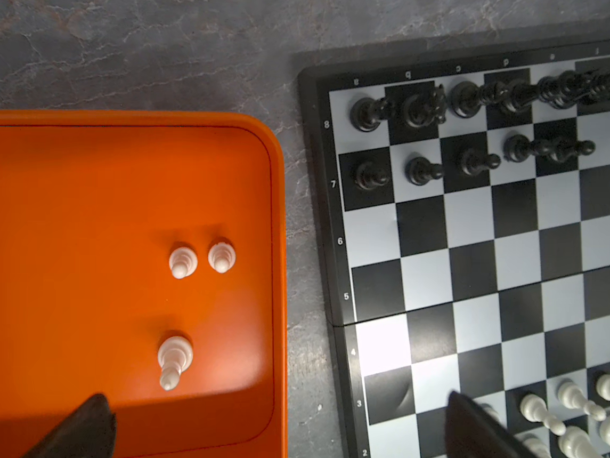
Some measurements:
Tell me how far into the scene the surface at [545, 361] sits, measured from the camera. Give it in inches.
It's 10.1 in away.
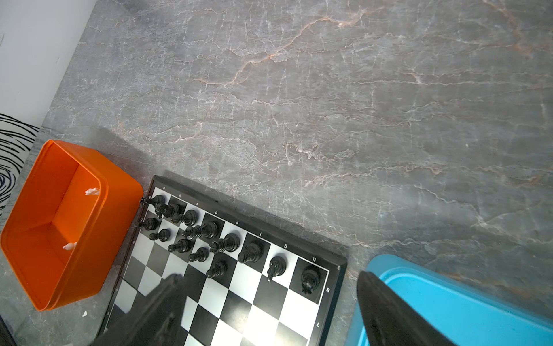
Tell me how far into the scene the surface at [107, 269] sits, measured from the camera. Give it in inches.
It's 11.9 in away.
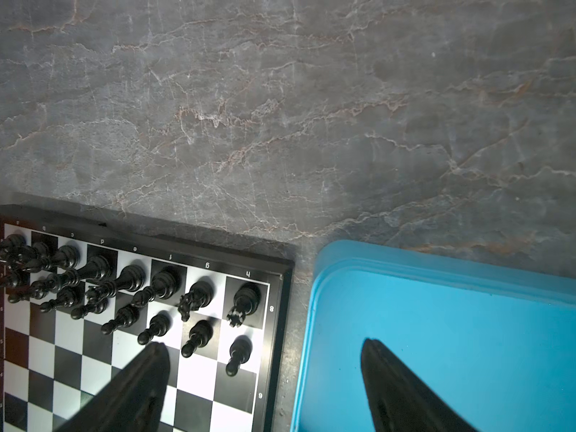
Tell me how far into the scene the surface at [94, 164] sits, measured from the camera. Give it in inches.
It's 7.8 in away.
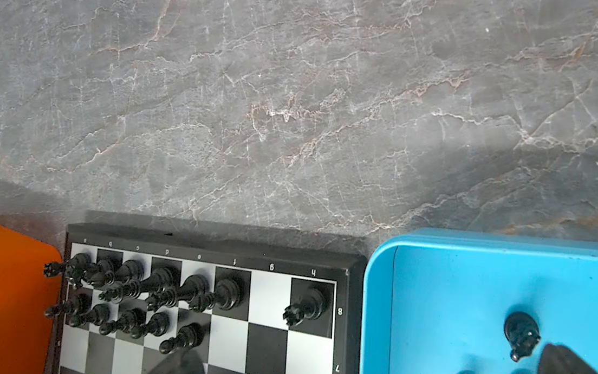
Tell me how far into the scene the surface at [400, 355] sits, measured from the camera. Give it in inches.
It's 8.8 in away.
